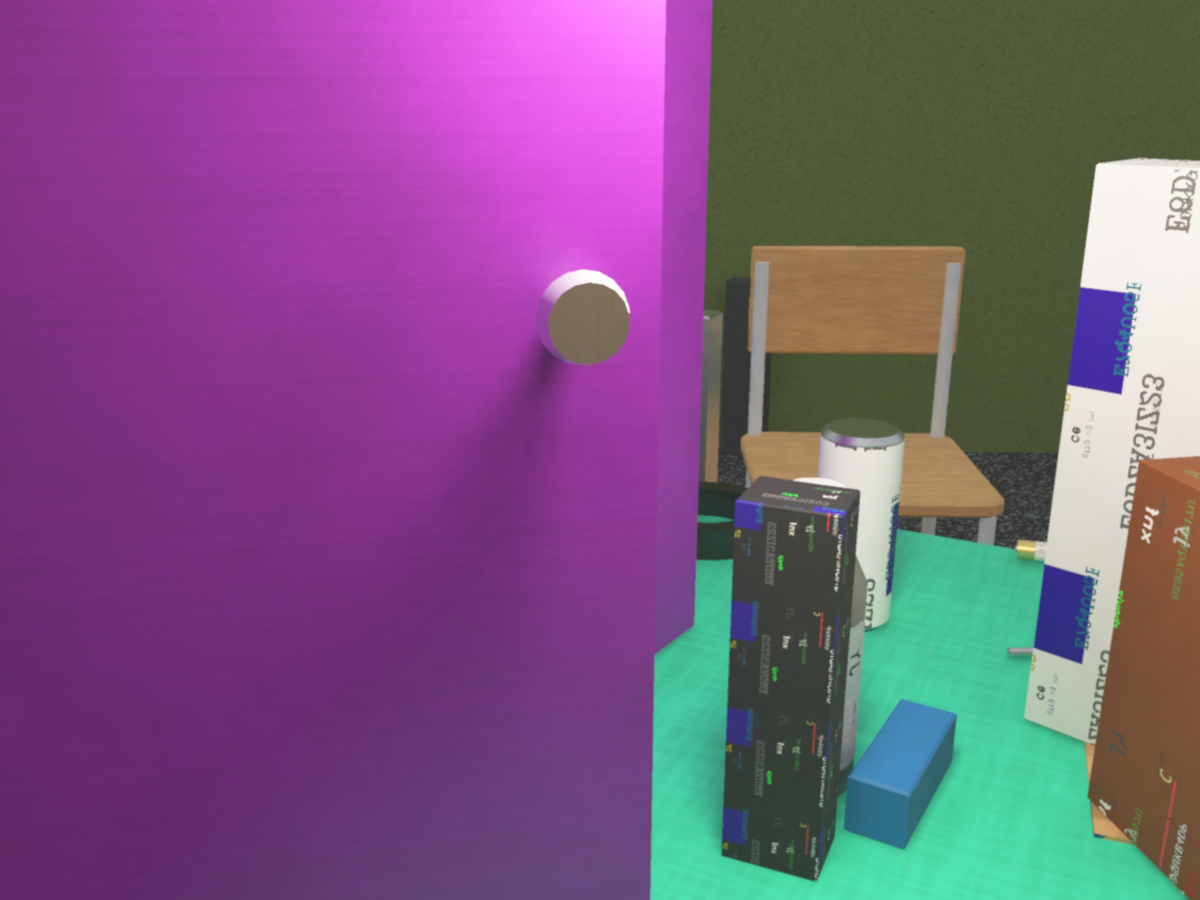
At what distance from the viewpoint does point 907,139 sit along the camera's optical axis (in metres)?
3.467

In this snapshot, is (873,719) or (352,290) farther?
(873,719)

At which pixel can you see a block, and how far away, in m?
[900,773], 0.547 m

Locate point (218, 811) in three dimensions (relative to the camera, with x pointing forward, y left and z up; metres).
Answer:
(0.377, 0.126, -0.119)

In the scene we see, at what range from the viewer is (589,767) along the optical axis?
0.405 metres

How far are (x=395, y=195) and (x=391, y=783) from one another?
19.6 centimetres

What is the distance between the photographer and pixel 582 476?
370mm

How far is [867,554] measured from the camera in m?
0.733

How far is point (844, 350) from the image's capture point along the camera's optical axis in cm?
234.2

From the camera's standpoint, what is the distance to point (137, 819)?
1.220 ft

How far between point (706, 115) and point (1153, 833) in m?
0.435

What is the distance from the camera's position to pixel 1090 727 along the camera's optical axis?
2.038 feet

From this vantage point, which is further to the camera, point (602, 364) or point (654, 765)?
point (654, 765)

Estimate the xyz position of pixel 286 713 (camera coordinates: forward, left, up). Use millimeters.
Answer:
(372, 102, -86)

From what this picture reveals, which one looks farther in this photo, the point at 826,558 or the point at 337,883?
the point at 826,558

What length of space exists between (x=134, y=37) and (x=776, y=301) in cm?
207.7

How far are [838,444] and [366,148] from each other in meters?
0.456

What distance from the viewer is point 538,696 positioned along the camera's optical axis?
0.391 metres
